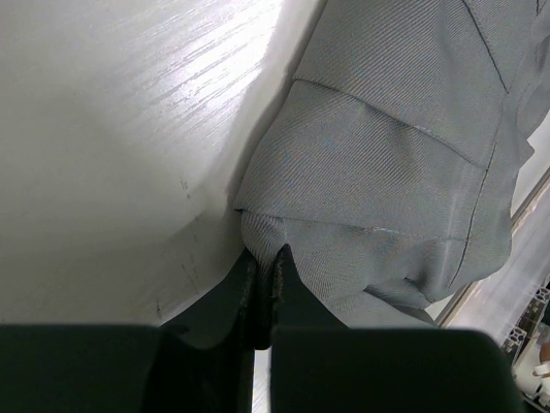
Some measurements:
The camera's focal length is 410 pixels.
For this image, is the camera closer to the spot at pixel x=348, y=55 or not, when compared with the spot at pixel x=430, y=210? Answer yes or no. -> yes
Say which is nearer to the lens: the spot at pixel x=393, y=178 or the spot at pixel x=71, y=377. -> the spot at pixel x=71, y=377
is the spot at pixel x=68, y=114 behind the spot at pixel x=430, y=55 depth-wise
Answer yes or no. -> no
